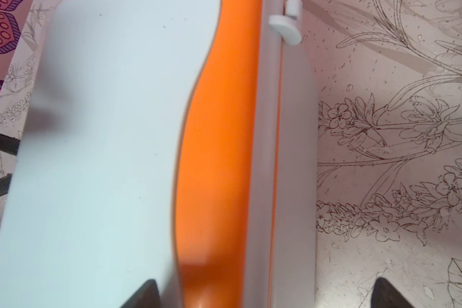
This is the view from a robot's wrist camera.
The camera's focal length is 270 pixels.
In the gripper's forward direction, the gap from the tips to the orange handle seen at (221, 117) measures 4cm.
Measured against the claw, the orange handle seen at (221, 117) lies left.
